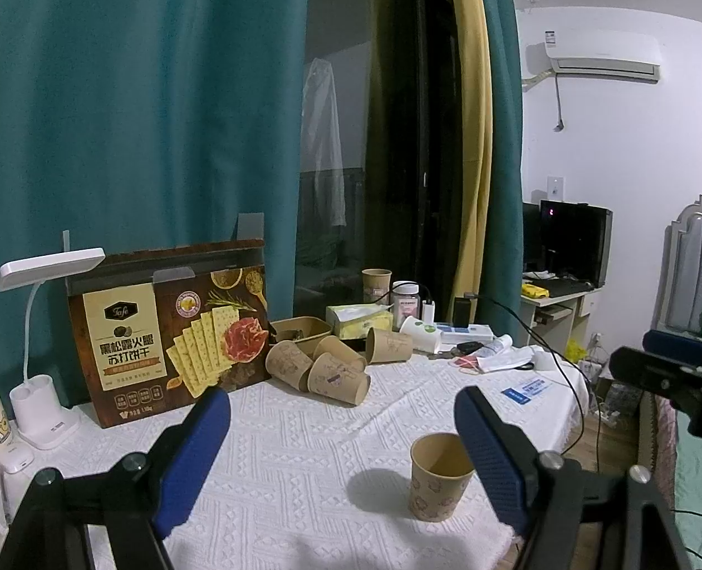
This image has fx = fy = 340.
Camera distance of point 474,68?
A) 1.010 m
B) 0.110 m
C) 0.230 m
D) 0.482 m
A

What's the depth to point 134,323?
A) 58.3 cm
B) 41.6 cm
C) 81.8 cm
B

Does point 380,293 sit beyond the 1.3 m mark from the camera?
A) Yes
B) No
B

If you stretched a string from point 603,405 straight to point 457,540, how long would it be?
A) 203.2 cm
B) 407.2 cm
A

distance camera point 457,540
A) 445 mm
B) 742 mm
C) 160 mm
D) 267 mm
D

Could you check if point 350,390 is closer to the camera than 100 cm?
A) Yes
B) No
A

